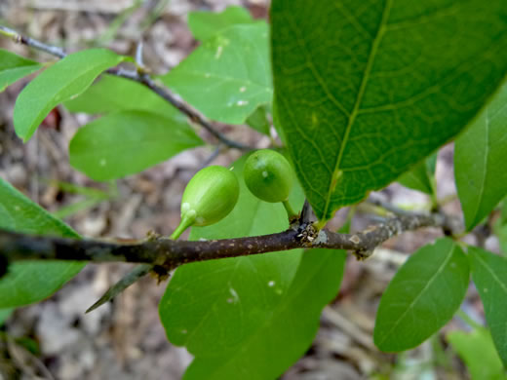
I'm trying to figure out how much farther back the green leaf at <128, 143> is than the green berry at <210, 196>. Any idea, in centimetres? Answer in JSON. -> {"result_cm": 6.6}
Can you tell if point <379, 121> is closer to the camera than point <454, 272>? Answer in JSON. -> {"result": true}
How far is it from the green berry at <210, 196> over to the green leaf at <128, 143>, in centimetres? Answer in JSON. -> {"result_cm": 7.2}
